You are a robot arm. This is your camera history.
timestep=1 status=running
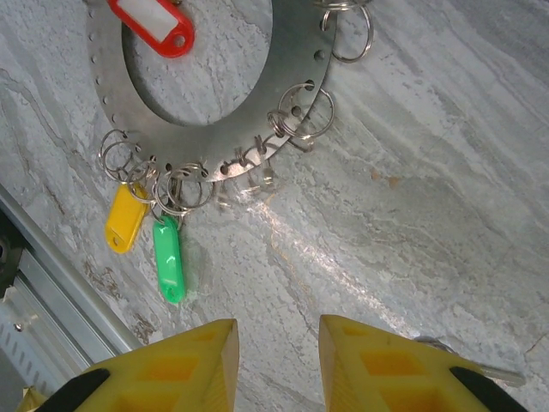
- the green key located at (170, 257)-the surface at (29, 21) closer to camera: green key located at (170, 257)
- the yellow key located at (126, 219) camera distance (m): 0.194
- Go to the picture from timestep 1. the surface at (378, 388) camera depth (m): 0.058
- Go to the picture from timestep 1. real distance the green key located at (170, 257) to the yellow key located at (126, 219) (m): 0.039
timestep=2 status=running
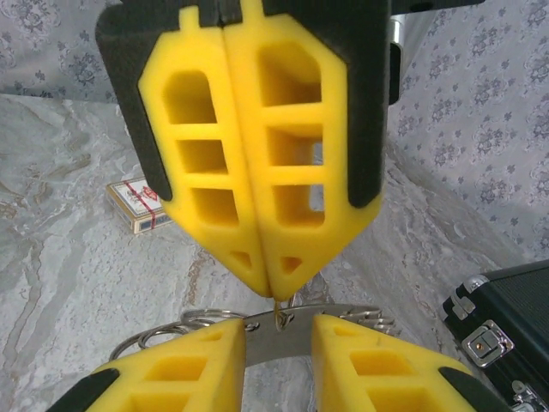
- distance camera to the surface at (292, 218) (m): 0.071
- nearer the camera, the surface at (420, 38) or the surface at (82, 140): surface at (82, 140)
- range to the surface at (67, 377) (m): 0.209
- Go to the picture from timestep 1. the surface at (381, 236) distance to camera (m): 0.134
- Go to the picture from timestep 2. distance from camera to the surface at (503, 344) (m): 0.278
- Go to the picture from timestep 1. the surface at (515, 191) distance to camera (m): 0.112
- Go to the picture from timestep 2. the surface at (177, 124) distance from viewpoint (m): 0.064
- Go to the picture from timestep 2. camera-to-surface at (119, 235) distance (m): 0.311
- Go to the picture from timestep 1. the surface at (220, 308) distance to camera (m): 0.177
